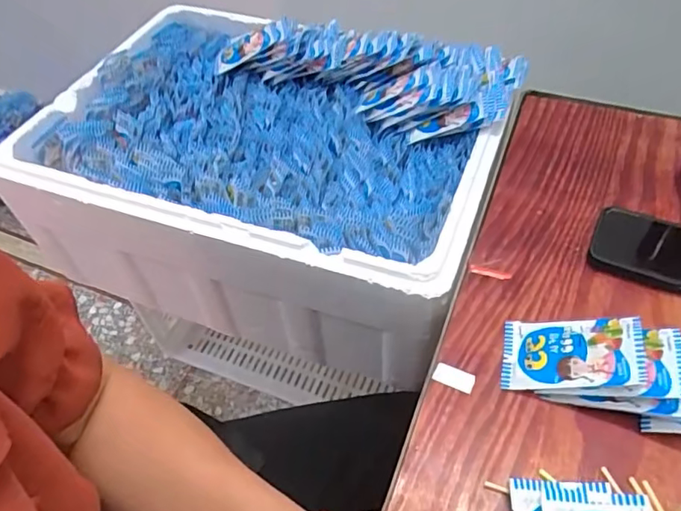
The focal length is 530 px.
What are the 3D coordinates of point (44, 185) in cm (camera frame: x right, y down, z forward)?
(-33.6, -7.9, 60.2)

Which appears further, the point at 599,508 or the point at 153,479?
the point at 599,508

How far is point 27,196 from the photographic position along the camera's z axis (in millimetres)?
625

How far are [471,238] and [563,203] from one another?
119 mm

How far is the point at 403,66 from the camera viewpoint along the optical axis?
27.44 inches

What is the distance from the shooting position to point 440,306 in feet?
1.617

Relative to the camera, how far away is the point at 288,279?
0.550m

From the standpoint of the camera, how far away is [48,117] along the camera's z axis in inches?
27.04

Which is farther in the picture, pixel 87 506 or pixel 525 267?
pixel 525 267

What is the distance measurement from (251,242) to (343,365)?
214 mm

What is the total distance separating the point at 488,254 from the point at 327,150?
25.7 cm

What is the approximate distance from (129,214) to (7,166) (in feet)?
0.575

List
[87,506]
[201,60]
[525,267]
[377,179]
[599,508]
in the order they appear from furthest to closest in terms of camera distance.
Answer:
[201,60]
[377,179]
[525,267]
[599,508]
[87,506]

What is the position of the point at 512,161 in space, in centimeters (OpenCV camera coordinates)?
(19.9, -10.8, 60.6)

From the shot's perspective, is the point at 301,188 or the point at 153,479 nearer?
the point at 153,479

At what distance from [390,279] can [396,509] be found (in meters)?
0.200

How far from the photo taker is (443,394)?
0.422 meters

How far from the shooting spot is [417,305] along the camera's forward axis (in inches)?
19.80

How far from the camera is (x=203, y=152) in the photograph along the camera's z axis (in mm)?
663

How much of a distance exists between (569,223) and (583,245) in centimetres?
3.1

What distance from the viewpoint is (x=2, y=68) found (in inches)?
56.86

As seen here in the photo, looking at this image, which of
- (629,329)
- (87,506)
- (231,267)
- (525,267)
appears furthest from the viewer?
(231,267)

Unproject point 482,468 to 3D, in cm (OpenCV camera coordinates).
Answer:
(10.4, 15.5, 38.0)
